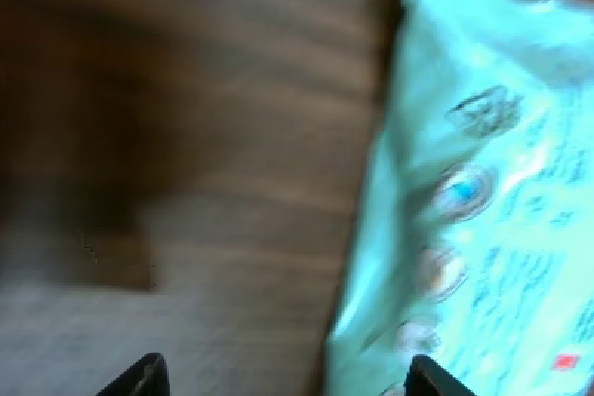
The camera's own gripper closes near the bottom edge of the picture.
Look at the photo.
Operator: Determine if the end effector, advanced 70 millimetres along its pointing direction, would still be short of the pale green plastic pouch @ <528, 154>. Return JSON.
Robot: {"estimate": false}
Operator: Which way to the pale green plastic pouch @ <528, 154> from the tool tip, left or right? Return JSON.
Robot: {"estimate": "right"}
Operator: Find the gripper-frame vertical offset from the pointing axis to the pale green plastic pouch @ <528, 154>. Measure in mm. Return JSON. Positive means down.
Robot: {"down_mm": -35}
